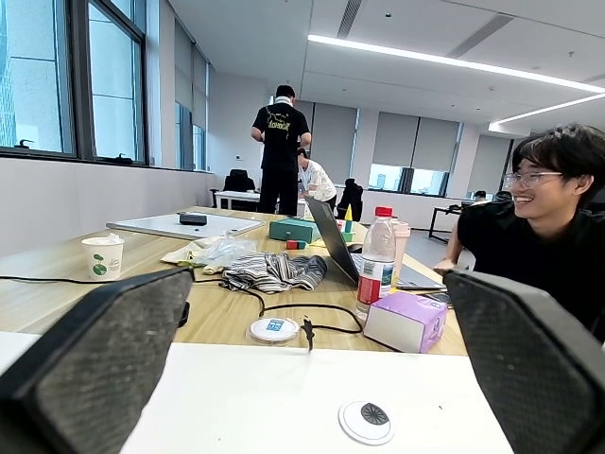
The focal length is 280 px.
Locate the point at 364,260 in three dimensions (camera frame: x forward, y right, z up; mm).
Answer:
(574, 105, -22)

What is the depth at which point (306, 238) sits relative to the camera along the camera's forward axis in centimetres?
111.2

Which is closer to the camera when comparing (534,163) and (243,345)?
(243,345)

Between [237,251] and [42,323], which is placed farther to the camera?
[237,251]

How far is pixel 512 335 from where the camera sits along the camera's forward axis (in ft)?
0.206

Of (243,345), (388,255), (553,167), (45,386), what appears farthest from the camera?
(553,167)

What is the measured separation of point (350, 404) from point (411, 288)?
479 millimetres

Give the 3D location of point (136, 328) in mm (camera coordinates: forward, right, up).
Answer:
(64, -39, -18)

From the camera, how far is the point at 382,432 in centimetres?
29.7

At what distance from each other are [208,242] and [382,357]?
619 millimetres

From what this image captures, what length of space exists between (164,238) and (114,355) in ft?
3.347

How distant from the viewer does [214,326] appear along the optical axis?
47.4 centimetres

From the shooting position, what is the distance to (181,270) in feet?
0.283

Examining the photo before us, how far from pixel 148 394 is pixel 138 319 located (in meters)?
0.019

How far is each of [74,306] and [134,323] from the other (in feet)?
0.037

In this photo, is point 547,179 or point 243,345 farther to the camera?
point 547,179

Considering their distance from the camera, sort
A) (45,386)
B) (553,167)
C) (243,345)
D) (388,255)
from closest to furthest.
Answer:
1. (45,386)
2. (243,345)
3. (388,255)
4. (553,167)

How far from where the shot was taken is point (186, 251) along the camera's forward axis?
79.9 cm

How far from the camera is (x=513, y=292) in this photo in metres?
0.065

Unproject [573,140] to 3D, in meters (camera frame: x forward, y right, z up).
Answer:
(0.718, 0.657, 0.276)

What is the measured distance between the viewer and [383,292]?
1.855 ft

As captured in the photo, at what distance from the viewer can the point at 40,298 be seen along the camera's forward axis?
1.644 feet

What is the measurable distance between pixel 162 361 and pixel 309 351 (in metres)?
0.364
